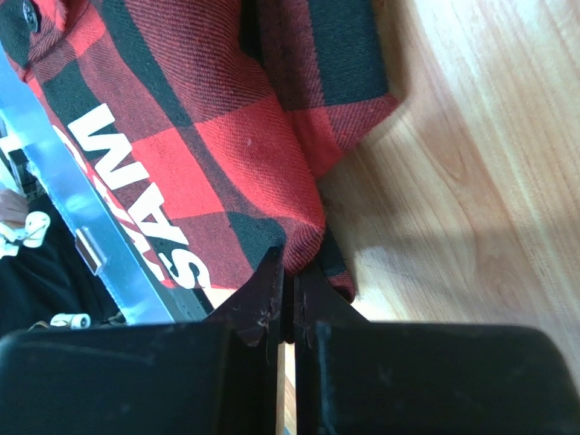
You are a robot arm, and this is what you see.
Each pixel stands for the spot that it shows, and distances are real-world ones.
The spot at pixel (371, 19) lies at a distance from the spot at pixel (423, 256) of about 2.9 in.
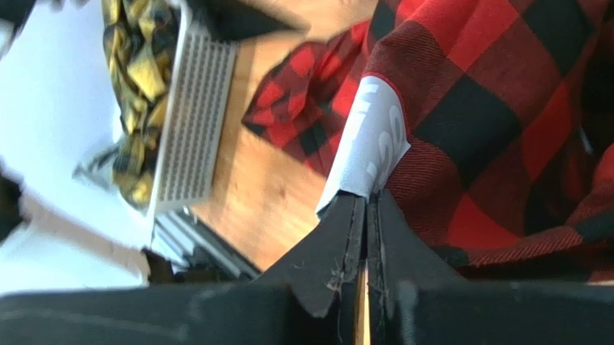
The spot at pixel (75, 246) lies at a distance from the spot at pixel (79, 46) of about 17.0 in.
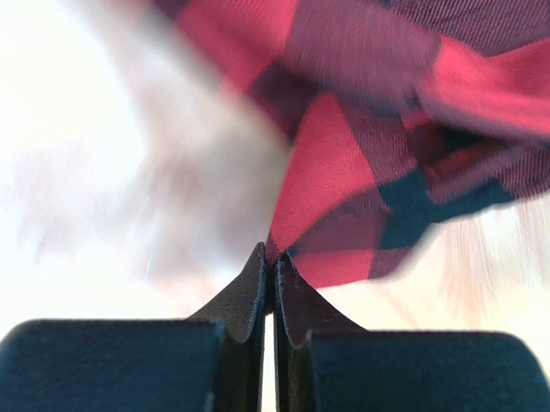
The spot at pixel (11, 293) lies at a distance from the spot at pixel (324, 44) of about 8.9 in.
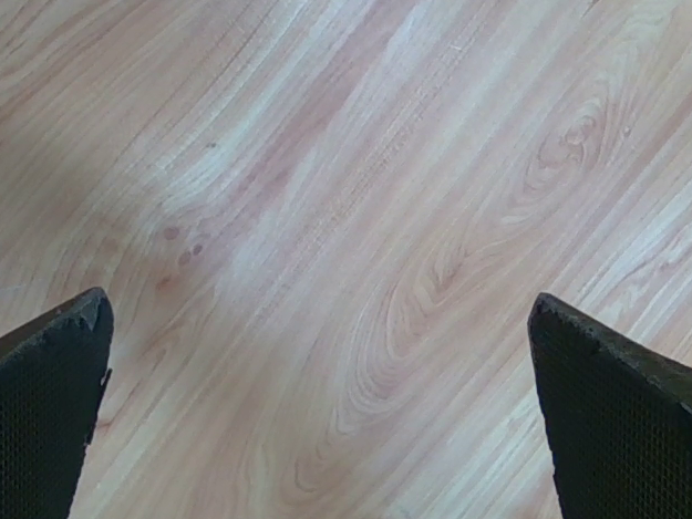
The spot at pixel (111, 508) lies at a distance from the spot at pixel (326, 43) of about 7.7 in.
